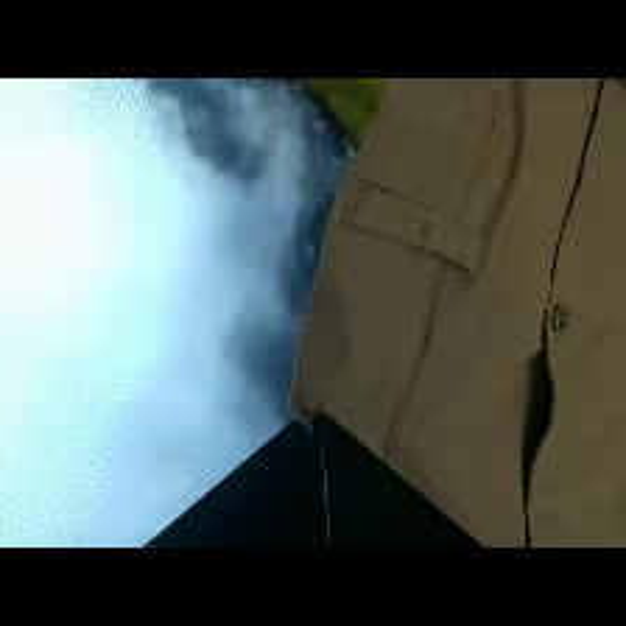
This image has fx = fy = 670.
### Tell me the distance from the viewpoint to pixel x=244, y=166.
approx. 157 millimetres

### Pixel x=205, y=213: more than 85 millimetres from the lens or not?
yes

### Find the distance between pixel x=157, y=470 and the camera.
approx. 153 millimetres

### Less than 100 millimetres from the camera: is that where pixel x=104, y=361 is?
no

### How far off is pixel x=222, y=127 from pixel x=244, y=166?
approx. 10 millimetres

